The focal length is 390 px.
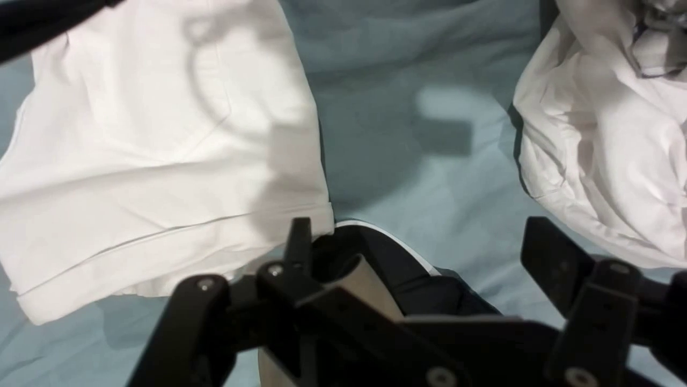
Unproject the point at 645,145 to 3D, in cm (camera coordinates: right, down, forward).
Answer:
(20.0, -3.3, 26.2)

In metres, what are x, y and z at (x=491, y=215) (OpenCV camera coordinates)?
(0.130, 0.018, 0.351)

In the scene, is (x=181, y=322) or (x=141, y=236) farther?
(x=141, y=236)

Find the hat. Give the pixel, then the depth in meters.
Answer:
(370, 282), 0.294 meters

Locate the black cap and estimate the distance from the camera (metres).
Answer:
(435,293), 0.342 metres

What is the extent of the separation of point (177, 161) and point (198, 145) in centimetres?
2.2

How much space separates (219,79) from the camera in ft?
1.025

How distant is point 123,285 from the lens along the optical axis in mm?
293

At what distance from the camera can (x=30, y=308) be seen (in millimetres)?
290

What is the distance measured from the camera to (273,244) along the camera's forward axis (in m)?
0.306

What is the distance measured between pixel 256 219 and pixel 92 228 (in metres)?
0.123

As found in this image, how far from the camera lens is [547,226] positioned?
146 millimetres

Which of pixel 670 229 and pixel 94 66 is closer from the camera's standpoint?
pixel 670 229

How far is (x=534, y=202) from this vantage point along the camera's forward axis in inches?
13.64

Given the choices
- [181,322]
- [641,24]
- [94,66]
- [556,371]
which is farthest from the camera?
[94,66]

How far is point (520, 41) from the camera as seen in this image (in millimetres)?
324

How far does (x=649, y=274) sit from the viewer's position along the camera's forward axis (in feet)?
1.073

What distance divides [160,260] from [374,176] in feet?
0.611

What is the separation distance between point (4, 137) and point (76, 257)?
172 mm
